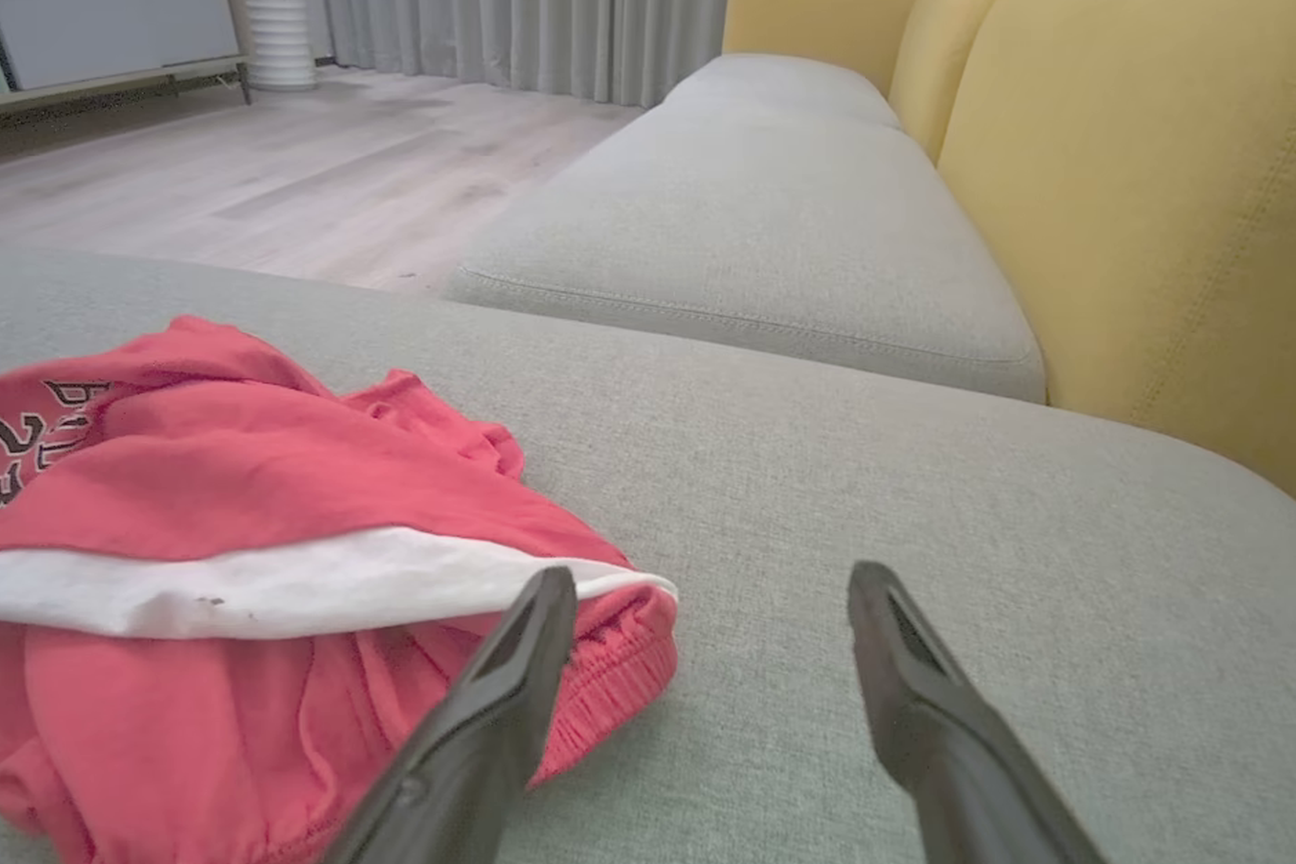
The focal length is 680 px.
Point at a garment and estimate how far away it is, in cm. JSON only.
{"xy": [236, 550], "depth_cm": 17.8}
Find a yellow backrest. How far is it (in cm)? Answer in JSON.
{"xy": [1260, 163], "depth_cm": 42.1}
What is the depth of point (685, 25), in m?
3.05
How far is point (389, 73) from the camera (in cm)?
328.5
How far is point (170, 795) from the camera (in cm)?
14.2
